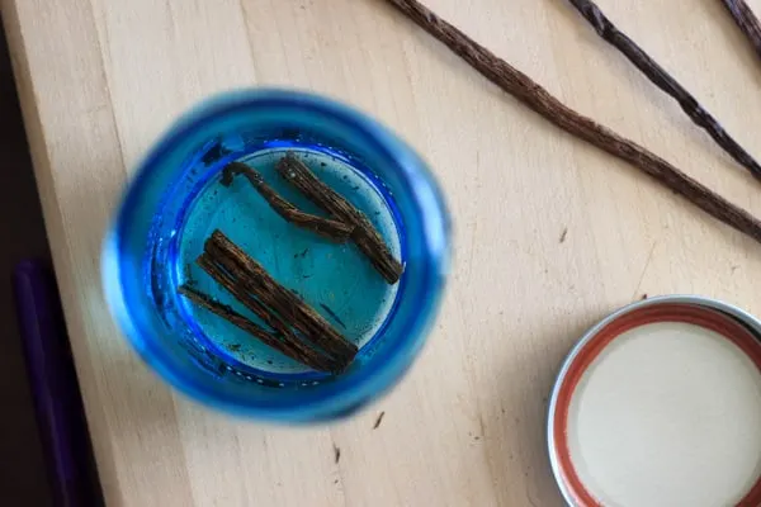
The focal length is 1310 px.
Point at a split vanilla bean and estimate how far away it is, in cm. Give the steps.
Pixel: (259, 331)
Endpoints: (179, 288), (332, 369)
Size in pixels = √((332 − 179)² + (369 − 288)²) = 173 px
Actual size ≈ 3.9 cm
Distance from the camera = focal length × actual size / size in pixels = 1310 × 3.9 / 173 = 29.5 cm
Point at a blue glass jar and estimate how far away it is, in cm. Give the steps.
Pixel: (202, 203)
Endpoints: (103, 256), (448, 249)
Size in pixels = √((448 − 103)² + (256 − 249)²) = 345 px
Actual size ≈ 7.8 cm
Distance from the camera = focal length × actual size / size in pixels = 1310 × 7.8 / 345 = 29.6 cm
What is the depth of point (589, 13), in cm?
31.3
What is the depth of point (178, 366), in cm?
28.8
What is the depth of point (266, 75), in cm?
30.8
